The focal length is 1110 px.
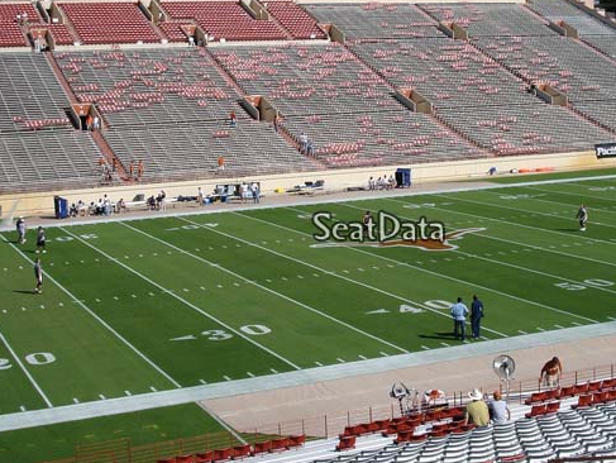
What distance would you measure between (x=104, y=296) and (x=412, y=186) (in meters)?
22.4

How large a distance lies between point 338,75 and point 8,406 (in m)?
42.5

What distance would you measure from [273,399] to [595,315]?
8768 millimetres

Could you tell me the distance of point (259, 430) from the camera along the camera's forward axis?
1853cm

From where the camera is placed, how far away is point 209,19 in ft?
213

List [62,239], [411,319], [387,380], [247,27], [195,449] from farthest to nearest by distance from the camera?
[247,27] → [62,239] → [411,319] → [387,380] → [195,449]

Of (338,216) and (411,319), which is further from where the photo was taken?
(338,216)

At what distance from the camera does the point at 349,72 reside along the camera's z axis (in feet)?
201

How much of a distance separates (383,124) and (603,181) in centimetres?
1210

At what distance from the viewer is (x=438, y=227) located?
35.5 metres

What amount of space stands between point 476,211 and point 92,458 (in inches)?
998

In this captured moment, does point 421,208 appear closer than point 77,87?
Yes

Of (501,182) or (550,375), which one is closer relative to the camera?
(550,375)

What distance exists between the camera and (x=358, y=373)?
2141 cm

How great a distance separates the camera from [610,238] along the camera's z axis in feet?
112

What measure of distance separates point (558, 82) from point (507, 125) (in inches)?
322

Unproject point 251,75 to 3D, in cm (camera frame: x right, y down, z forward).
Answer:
(-299, -824, 5892)

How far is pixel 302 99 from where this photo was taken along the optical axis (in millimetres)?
56729

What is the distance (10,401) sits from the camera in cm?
2068

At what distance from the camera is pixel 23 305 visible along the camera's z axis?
28.2 meters

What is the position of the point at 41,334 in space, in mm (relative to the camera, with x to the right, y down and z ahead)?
(-5976, 2312, 25407)

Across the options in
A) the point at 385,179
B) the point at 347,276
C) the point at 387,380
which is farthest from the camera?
the point at 385,179

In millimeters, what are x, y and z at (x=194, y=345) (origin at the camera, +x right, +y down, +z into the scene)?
(-2421, 2442, 23951)
